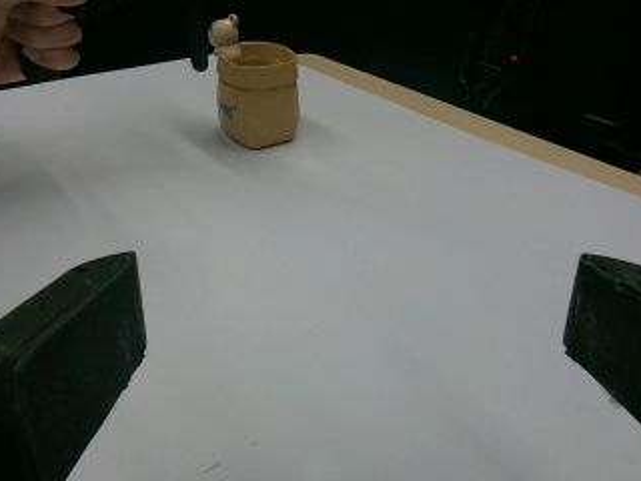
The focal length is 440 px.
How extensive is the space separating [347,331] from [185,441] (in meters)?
0.097

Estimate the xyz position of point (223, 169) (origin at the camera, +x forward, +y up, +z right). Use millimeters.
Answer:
(376, 61, -84)

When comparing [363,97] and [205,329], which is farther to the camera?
[363,97]

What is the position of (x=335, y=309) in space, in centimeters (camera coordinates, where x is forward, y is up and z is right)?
(25.2, -4.0, 0.9)

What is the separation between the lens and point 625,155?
5.469 feet

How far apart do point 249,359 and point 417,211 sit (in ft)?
0.585

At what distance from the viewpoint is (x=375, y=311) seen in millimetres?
251

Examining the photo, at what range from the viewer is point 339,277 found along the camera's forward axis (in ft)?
0.897

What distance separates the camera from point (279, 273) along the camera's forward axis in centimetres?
27.3

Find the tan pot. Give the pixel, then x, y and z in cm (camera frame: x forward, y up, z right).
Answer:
[257,95], at (37.5, 12.5, -5.4)

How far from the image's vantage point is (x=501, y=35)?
1727 mm

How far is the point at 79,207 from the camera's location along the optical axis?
0.322 m

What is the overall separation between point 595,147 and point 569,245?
1710 millimetres

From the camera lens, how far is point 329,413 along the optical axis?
20.0 cm

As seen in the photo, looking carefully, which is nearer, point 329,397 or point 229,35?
point 329,397

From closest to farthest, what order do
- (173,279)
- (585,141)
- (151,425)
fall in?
(151,425), (173,279), (585,141)

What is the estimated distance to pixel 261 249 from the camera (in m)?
0.292

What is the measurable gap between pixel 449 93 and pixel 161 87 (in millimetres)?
1686
